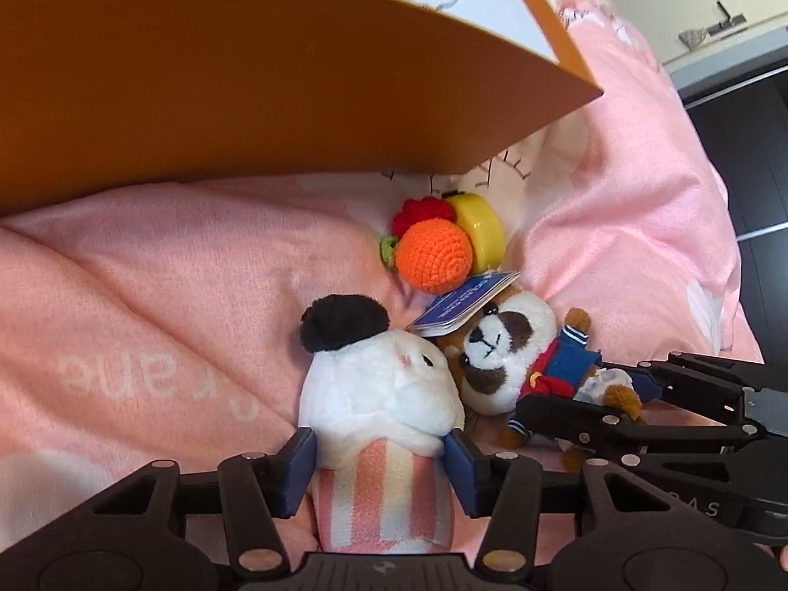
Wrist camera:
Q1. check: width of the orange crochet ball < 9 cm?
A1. Yes.

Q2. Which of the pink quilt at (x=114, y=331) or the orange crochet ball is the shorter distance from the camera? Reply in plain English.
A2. Comparing the pink quilt with the orange crochet ball, the nearer to the camera is the pink quilt.

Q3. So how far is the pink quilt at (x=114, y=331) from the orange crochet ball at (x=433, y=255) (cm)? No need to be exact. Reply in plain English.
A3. As the crow flies, the pink quilt at (x=114, y=331) to the orange crochet ball at (x=433, y=255) is 16 cm.

